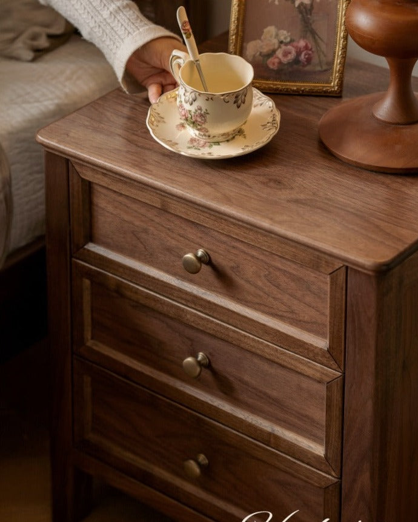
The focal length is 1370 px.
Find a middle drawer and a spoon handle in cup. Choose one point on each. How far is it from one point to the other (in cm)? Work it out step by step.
Middle drawer: at (228, 377), depth ≈ 154.9 cm
Spoon handle in cup: at (190, 42), depth ≈ 150.2 cm
Gap across the image ≈ 37.4 cm
Depth gap = 154.9 − 150.2 = 4.7 cm
Distance = √(gap across the image² + depth gap²) = √(37.4² + 4.7²) = 37.7 cm
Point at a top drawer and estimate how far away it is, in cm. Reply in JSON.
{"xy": [219, 283], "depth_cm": 150.1}
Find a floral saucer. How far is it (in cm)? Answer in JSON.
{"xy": [200, 148], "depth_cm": 150.2}
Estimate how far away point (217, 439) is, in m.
1.595
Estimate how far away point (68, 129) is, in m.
1.563
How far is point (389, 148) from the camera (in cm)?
146.4
